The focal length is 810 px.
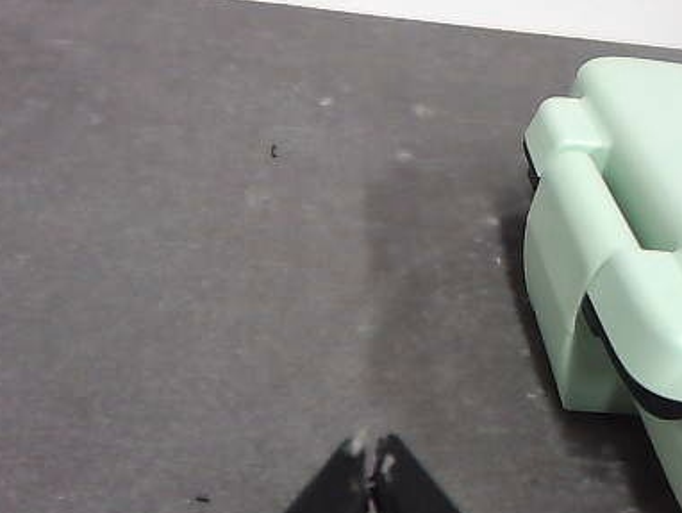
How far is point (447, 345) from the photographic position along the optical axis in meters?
0.33

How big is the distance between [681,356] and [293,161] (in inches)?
10.72

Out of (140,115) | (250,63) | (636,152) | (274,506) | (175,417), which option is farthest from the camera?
(250,63)

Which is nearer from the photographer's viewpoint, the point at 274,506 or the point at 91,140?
the point at 274,506

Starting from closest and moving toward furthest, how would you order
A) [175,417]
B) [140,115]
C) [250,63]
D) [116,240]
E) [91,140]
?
1. [175,417]
2. [116,240]
3. [91,140]
4. [140,115]
5. [250,63]

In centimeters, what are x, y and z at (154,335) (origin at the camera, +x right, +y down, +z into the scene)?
(-7.2, 3.0, 31.4)

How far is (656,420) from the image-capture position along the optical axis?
24.6 cm

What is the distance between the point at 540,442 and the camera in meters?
0.29

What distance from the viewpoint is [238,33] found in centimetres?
61.4

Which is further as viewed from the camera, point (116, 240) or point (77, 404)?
point (116, 240)

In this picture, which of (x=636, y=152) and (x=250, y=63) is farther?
(x=250, y=63)

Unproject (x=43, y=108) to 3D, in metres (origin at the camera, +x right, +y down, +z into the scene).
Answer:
(-0.168, -0.084, 0.469)

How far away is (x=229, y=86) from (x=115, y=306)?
239mm

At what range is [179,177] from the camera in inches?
16.48

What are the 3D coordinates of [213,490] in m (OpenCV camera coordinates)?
(-0.040, 0.073, 0.255)

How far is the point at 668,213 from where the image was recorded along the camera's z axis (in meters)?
0.27

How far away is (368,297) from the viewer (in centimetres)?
35.0

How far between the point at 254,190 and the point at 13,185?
0.11 m

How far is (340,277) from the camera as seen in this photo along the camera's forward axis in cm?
35.9

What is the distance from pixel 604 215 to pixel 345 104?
27.1 centimetres

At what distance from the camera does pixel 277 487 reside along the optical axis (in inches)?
10.19

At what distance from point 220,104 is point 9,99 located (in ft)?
0.39

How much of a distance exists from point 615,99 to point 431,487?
11.06 inches
